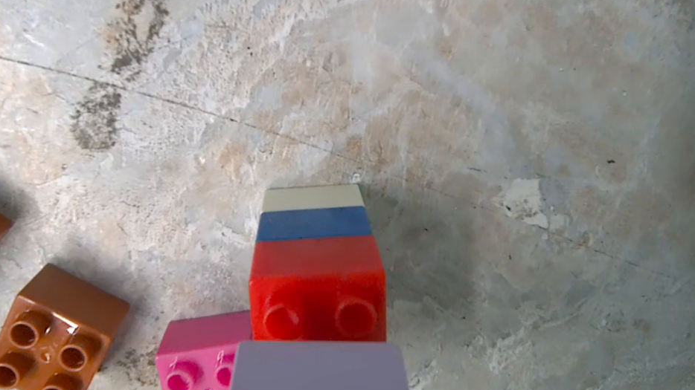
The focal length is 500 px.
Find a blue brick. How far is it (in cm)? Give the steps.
Pixel: (303, 222)
Opposite edges: (258, 227), (368, 220)
Apparent span = sqrt((368 - 258)^2 + (227 - 220)^2) = 110 px
Real span ≈ 3.1 cm
Distance = focal length * real span / apparent span = 500 * 3.1 / 110 = 14.1 cm
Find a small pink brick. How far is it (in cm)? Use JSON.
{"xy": [199, 343], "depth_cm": 16.4}
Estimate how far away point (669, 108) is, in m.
0.164
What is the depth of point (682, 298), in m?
0.182
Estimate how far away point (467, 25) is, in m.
0.155
